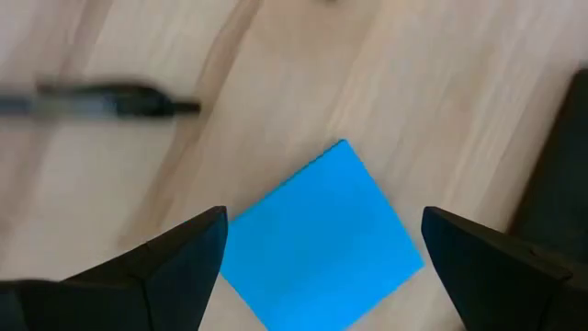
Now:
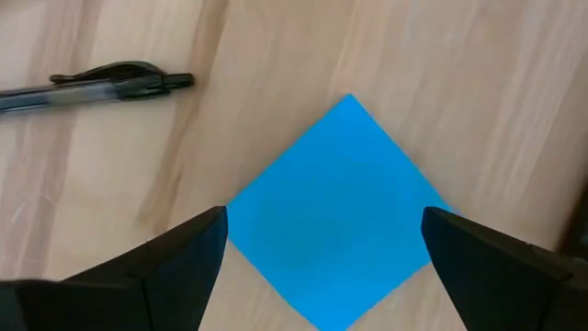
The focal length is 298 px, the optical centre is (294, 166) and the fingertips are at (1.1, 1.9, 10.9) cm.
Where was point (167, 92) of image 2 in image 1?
[170, 114]
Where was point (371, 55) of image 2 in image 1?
[365, 106]
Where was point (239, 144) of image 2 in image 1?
[236, 173]
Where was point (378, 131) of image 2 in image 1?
[365, 174]
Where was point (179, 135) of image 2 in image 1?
[176, 159]
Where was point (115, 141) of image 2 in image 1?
[102, 158]
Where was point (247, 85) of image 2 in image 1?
[251, 117]
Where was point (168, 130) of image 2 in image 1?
[165, 152]
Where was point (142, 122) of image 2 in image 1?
[137, 142]
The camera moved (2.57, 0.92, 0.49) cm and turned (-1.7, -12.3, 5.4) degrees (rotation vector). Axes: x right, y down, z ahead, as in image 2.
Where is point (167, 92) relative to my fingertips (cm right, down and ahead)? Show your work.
In image 1: (170, 114)
Lens distortion: small
Without the rotation = (170, 114) rotated by (1.7, 12.3, -5.4) degrees = (235, 117)
Disparity in x = 235 − 167 = 68 px
Pixels from centre = 235 − 294 = -59 px
Depth = (focal length × move right − pixels from centre × move ahead) / disparity = (298 × 2.57 − (-59) × 0.49) / 68 = (765.86 − (-28.91)) / 68 = 794.77 / 68 = 11.7 cm
Right of the camera = (x − centre x) × depth / focal length = (167 − 294) × 11.7 / 298 = -5.0 cm
Down from the camera = (y − centre y) × depth / focal length = (92 − 166) × 11.7 / 298 = -2.9 cm
Offset = (right, down, depth) − fingertips = (-5.0, -2.9, 11.7) − (1.1, 1.9, 10.9) = (-6.1, -4.8, 0.8) cm
Would the fingertips close on that exact spot? no
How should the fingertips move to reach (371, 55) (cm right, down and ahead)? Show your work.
In image 1: (365, 106)
Lens distortion: small
Without the rotation = (365, 106) rotated by (1.7, 12.3, -5.4) degrees = (431, 82)
Disparity in x = 431 − 371 = 60 px
Pixels from centre = 431 − 294 = 137 px
Depth = (focal length × move right − pixels from centre × move ahead) / disparity = (298 × 2.57 − 137 × 0.49) / 60 = (765.86 − 67.13) / 60 = 698.73 / 60 = 11.6 cm
Right of the camera = (x − centre x) × depth / focal length = (371 − 294) × 11.6 / 298 = 3.0 cm
Down from the camera = (y − centre y) × depth / focal length = (55 − 166) × 11.6 / 298 = -4.3 cm
Offset = (right, down, depth) − fingertips = (3.0, -4.3, 11.6) − (1.1, 1.9, 10.9) = (1.9, -6.2, 0.7) cm
Would the fingertips close on that exact spot? no
